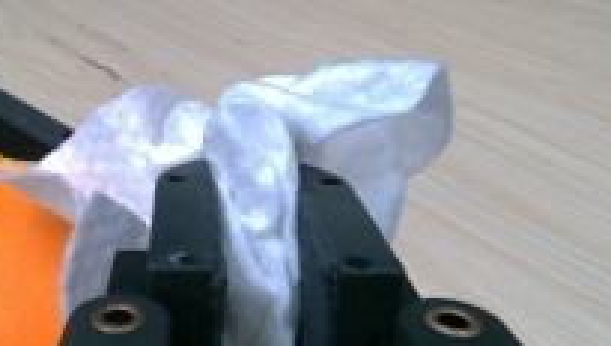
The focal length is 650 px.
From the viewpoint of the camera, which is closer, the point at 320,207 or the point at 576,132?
the point at 320,207

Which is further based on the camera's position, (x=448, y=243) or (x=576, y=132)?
(x=576, y=132)

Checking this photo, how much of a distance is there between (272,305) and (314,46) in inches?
13.83

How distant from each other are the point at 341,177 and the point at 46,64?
1.184 feet

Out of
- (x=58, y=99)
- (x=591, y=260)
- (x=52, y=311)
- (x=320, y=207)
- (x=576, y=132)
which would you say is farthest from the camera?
(x=58, y=99)

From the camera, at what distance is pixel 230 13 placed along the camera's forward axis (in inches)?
18.04

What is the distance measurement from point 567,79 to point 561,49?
0.112 feet

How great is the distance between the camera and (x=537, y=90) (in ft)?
1.235

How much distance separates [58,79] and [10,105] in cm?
25.8

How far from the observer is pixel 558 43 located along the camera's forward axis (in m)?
0.415

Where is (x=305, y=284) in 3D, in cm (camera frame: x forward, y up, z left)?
(8.3, -1.4, 0.0)

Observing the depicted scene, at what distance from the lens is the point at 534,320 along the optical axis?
0.853ft

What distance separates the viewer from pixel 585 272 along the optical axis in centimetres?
27.8

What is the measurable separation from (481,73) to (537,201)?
0.352 ft

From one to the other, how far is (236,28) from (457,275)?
241 millimetres

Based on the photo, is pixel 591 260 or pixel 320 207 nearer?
pixel 320 207

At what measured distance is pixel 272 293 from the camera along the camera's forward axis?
0.084 m

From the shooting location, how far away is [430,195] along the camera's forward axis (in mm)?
313

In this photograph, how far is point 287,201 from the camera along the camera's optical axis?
92 millimetres

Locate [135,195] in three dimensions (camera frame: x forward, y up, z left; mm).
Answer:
(97, -3, 26)

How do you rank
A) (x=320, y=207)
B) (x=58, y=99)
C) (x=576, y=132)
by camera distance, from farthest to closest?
(x=58, y=99) > (x=576, y=132) > (x=320, y=207)

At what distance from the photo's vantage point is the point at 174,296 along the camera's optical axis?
7.0 cm

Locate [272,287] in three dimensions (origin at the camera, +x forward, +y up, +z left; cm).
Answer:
(8.4, -1.5, 0.5)
